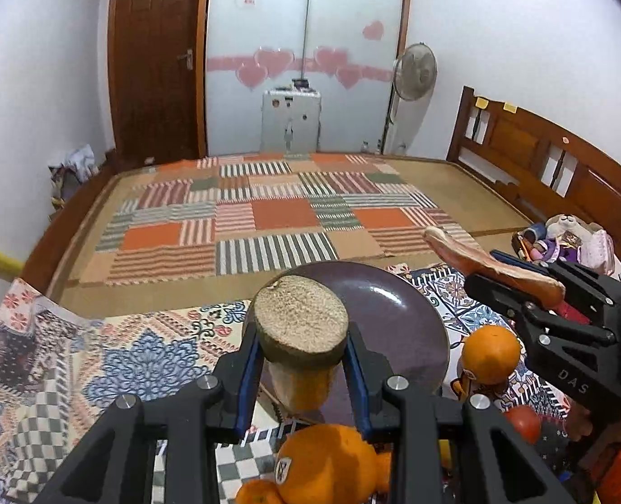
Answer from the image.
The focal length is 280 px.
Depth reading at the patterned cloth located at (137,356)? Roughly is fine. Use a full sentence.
The range from the camera to the patterned cloth located at (137,356) is 22 centimetres.
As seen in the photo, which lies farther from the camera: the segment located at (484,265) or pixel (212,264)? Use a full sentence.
Of the segment located at (484,265) and pixel (212,264), the one sitting further away is pixel (212,264).
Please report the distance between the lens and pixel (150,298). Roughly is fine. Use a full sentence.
From the viewpoint of this photo, pixel (150,298) is 51 centimetres away.
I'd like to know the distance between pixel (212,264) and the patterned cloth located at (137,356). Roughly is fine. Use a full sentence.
The segment joining pixel (212,264) and the patterned cloth located at (137,356) has a length of 40 centimetres.
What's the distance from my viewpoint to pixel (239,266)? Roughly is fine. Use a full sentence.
Pixel (239,266) appears at a camera distance of 61 centimetres.
